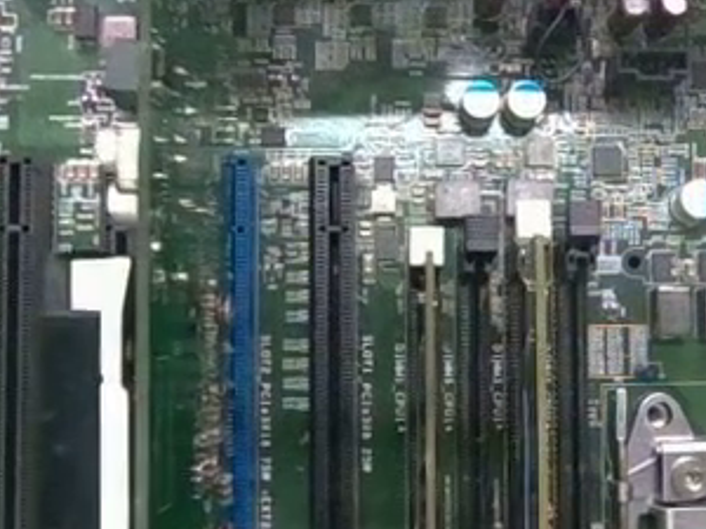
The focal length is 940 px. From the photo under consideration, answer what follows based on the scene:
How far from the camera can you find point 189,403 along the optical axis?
147 mm

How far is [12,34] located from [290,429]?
99 mm

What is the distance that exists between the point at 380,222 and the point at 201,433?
0.207ft

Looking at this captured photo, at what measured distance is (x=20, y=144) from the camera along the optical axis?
0.201 metres

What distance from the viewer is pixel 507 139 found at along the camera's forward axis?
196 millimetres

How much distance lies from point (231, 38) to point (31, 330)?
0.070 meters

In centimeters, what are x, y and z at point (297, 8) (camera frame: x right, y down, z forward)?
(-1.1, -5.4, 20.1)

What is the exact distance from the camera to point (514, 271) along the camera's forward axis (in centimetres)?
18.8

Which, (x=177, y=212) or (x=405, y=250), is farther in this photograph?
(x=405, y=250)

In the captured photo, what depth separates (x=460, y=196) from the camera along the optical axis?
0.190m

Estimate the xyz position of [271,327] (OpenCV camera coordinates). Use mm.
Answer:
(-16, 13, 195)

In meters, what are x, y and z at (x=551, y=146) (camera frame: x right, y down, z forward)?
(0.042, -0.025, 0.195)

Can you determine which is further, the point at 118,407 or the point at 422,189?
the point at 422,189

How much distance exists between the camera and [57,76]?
20.2 centimetres

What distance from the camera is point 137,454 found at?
0.125 metres

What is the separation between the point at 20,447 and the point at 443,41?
0.388ft

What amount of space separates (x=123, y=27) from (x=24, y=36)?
21 millimetres

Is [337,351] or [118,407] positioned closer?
[118,407]

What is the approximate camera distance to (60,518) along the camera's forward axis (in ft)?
0.412

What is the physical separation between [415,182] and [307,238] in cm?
2.5

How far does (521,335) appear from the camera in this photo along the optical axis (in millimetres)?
189
